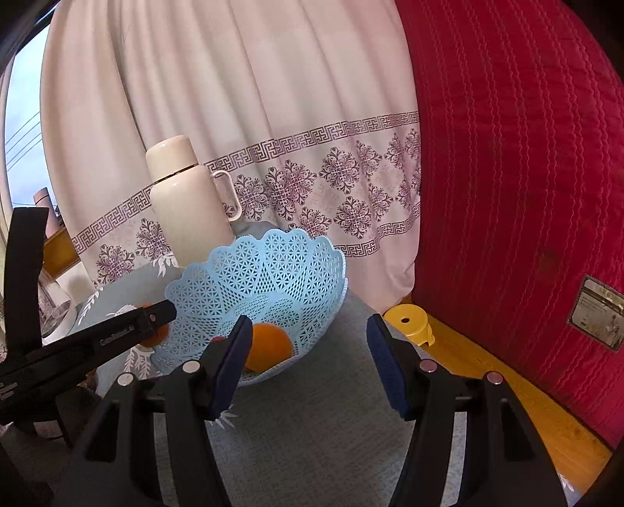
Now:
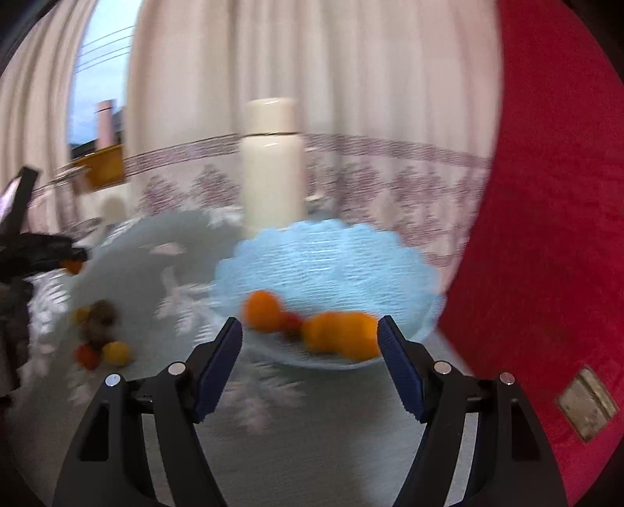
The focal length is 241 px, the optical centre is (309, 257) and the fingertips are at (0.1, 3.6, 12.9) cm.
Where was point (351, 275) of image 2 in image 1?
[275, 282]
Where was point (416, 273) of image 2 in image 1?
[331, 261]
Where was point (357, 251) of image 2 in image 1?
[274, 258]
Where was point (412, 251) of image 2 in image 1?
[326, 239]
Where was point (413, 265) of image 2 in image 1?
[328, 254]
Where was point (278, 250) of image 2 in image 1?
[203, 282]
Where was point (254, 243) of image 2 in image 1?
[179, 282]
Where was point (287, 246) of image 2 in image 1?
[210, 276]
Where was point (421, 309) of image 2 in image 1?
[337, 297]
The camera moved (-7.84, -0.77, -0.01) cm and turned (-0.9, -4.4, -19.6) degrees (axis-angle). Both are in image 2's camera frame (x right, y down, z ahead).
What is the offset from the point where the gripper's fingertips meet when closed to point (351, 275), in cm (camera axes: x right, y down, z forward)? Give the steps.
In image 1: (275, 282)
Lens distortion: small
Without the rotation = (275, 282) rotated by (0.9, 4.4, 19.6) degrees = (288, 268)
Parallax in x = 288 - 351 = -63 px
Pixels from centre = 288 - 309 = -21 px
Depth = (focal length × move right - pixels from centre × move ahead) / parallax = (241 × (-7.84) - (-21) × (-0.01)) / (-63) = (-1889.44 - 0.21) / (-63) = -1889.65 / (-63) = 30.0 cm
Right of the camera = (x - centre x) × depth / focal length = (351 - 309) × 30.0 / 241 = 5.2 cm
Down from the camera = (y - centre y) × depth / focal length = (275 - 257) × 30.0 / 241 = 2.2 cm
From the fingertips = (right, down, depth) - fingertips = (5.2, 2.2, 30.0) - (0.1, 3.6, 12.9) = (5.1, -1.4, 17.1) cm
Between the fingers? no
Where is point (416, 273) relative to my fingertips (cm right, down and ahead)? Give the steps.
In image 1: (331, 261)
Lens distortion: too large to triangulate
Estimated depth ≈ 24.3 cm
Right of the camera ≈ 11.6 cm
Down from the camera ≈ 1.8 cm
From the fingertips = (right, down, depth) - fingertips = (11.6, 1.8, 24.3) - (0.1, 3.6, 12.9) = (11.5, -1.8, 11.4) cm
Between the fingers? no
